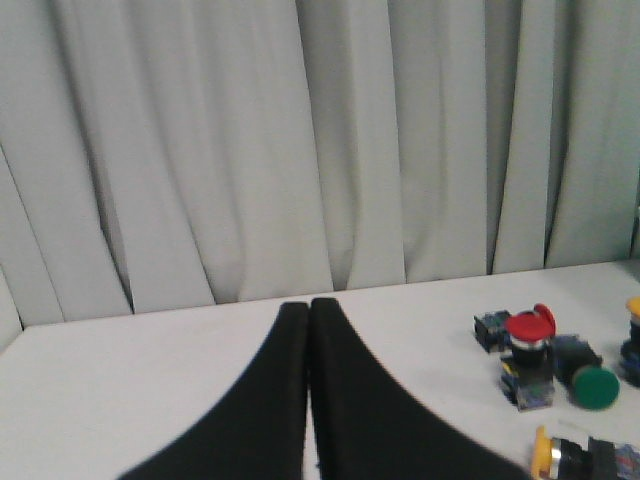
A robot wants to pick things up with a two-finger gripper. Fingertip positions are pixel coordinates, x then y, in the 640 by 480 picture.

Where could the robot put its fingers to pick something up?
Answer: [[491, 350], [565, 360]]

